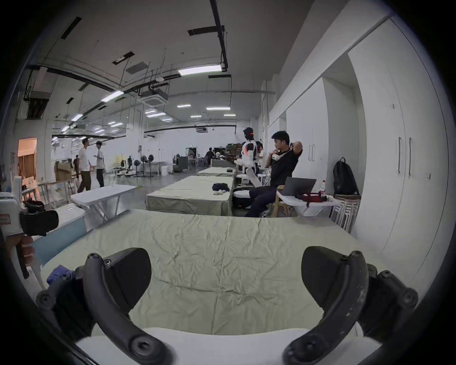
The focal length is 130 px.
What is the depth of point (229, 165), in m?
5.73
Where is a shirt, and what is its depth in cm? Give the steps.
Pixel: (282, 169)
Edge pixels: (271, 161), (293, 171)
Span in the image = √((293 − 271)² + (171 − 161)²) = 24 px
Real span ≈ 31.7 cm
Distance from the camera = focal length × real span / span in the image = 130 × 31.7 / 24 = 171.7 cm
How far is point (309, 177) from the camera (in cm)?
199.9
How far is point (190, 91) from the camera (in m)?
5.93
